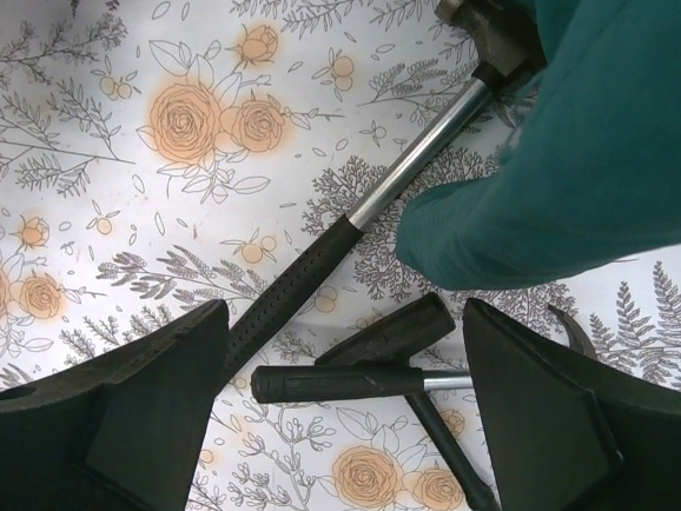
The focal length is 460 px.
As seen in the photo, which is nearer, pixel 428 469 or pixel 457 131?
pixel 457 131

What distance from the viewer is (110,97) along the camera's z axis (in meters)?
0.250

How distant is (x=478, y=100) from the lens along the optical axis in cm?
20.6

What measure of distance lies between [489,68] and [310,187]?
10.1cm

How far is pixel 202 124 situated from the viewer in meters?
0.243

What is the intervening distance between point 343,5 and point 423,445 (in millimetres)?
231

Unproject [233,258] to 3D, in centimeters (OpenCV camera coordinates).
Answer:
(-5.8, 0.2, 25.3)

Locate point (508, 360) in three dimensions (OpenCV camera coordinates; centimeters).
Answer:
(3.9, 2.4, 10.6)

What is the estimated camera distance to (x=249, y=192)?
0.245 m

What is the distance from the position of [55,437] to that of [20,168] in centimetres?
26.1

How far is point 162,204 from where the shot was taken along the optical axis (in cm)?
25.5

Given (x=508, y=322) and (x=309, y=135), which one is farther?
(x=309, y=135)

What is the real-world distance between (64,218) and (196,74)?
115mm

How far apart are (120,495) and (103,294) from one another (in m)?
0.216

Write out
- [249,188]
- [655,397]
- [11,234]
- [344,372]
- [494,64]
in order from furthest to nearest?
1. [11,234]
2. [249,188]
3. [344,372]
4. [494,64]
5. [655,397]

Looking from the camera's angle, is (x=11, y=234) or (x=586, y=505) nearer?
(x=586, y=505)

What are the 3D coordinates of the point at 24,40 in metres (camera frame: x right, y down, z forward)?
(-0.173, -0.118, 0.253)

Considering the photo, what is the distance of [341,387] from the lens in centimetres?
21.7

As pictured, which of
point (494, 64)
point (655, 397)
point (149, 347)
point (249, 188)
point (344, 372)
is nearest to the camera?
point (655, 397)

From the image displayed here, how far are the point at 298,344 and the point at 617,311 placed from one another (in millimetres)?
163

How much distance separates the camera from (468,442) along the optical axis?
0.810 ft

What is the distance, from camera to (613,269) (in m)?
0.218

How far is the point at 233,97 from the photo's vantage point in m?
0.238
